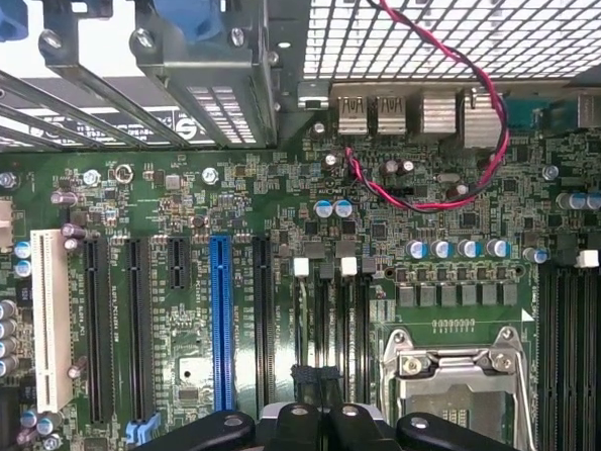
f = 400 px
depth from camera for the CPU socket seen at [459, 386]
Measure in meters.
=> Looks like 0.201 m.
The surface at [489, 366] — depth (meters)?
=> 0.202 m, roughly.
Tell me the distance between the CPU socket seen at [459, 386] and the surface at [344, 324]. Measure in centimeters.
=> roughly 6.7 cm
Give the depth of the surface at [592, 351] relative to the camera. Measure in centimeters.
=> I'd say 20.4 cm.
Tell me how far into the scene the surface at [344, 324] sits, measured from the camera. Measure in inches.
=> I'd estimate 7.9 in.
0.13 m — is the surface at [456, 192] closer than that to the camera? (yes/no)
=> No
